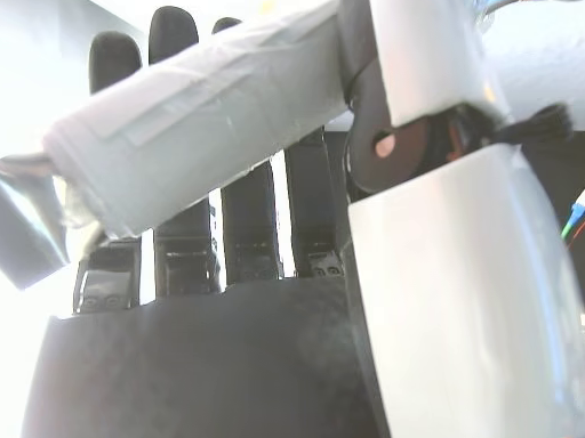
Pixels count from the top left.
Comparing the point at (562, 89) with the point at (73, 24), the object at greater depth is the point at (562, 89).
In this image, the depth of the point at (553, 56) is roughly 37cm.
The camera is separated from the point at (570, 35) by 32cm.
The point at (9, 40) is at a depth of 34cm.
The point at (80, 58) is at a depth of 39cm.
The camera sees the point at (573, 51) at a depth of 35cm.
